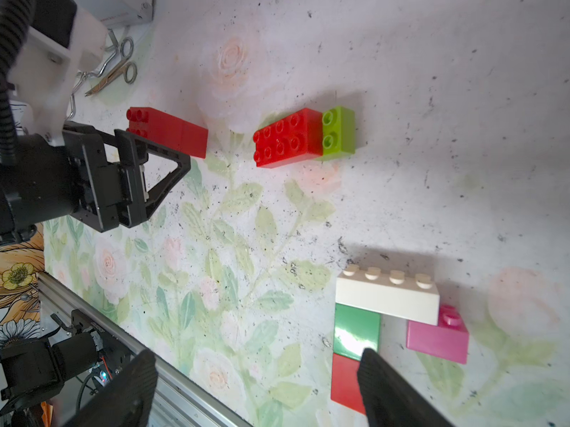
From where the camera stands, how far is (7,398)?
0.257 m

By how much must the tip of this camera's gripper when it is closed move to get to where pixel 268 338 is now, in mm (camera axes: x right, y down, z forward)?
(-8, 71, 160)

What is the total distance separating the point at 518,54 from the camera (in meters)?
0.167

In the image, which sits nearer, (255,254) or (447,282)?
(447,282)

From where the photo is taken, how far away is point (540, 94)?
0.164 meters

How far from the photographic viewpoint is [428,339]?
16.4 cm

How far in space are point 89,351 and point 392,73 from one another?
0.555 metres

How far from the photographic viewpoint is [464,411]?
0.184 meters

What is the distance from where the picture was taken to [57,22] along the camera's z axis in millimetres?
136

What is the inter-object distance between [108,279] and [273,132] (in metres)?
0.394

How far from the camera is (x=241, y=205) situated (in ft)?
0.849

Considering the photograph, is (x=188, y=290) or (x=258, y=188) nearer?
(x=258, y=188)

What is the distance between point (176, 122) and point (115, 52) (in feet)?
0.742

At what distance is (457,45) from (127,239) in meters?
0.433

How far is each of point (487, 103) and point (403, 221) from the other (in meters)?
0.085

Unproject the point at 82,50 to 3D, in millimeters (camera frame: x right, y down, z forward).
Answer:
(-138, -103, 150)

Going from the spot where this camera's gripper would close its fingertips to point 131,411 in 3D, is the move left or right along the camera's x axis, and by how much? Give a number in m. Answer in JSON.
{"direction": "left", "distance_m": 0.039}

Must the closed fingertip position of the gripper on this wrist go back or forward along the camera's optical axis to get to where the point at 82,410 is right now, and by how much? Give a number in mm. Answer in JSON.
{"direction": "back", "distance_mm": 35}

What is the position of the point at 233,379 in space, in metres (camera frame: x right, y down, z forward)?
(-0.064, 0.187, 0.276)

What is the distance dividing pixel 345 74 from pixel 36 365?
0.524m

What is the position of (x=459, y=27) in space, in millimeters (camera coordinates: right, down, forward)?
(113, -115, 179)

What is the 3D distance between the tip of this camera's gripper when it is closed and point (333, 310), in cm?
14.2

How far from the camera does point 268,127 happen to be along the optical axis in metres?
0.206

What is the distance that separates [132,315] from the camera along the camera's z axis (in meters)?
0.361

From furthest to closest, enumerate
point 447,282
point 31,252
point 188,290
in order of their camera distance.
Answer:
point 31,252, point 188,290, point 447,282

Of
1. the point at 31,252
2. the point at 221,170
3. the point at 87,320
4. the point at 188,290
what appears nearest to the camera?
the point at 221,170

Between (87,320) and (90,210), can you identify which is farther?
(87,320)
